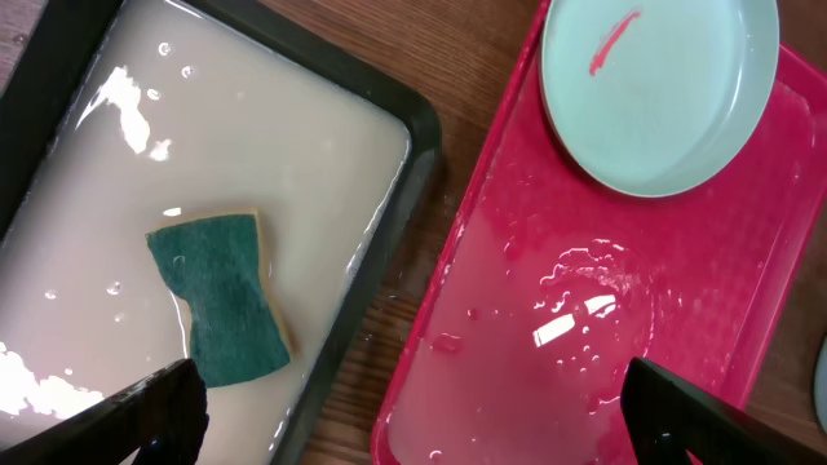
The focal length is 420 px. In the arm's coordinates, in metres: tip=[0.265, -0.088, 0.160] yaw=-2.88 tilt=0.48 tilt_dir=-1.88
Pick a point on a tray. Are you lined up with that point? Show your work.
Tray: at (569, 324)
Going straight down, the gripper lands at: (338, 271)
Gap right in the image ≈ 0.167 m
Gap up in the image ≈ -0.044 m
Image right, in the arm's axes = (cos(yaw), sin(yaw)) = (cos(-2.88), sin(-2.88)) = (-0.966, -0.259)
Image up, in the arm's axes = (-sin(yaw), cos(yaw)) = (0.259, -0.966)
Move = gap right × image right + gap up × image up = 0.167 × (-0.966, -0.259) + (-0.044) × (0.259, -0.966) = (-0.173, -0.001) m
New position = tip + move = (0.265, -0.088) + (-0.173, -0.001) = (0.092, -0.089) m
Distance to move = √((-0.173)² + (-0.001)²) = 0.173 m
Lined up (within 0.02 m)? 0.173 ≥ 0.02, so no
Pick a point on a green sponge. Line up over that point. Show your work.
Green sponge: at (222, 300)
Going straight down, the gripper lands at: (338, 271)
Gap right in the image ≈ -0.064 m
Gap up in the image ≈ -0.013 m
Image right, in the arm's axes = (cos(yaw), sin(yaw)) = (cos(-2.88), sin(-2.88)) = (-0.966, -0.259)
Image up, in the arm's axes = (-sin(yaw), cos(yaw)) = (0.259, -0.966)
Move = gap right × image right + gap up × image up = -0.064 × (-0.966, -0.259) + (-0.013) × (0.259, -0.966) = (0.058, 0.029) m
New position = tip + move = (0.265, -0.088) + (0.058, 0.029) = (0.323, -0.059) m
Distance to move = √(0.058² + 0.029²) = 0.065 m
Lined up before moving (within 0.02 m)? 0.065 ≥ 0.02, so no
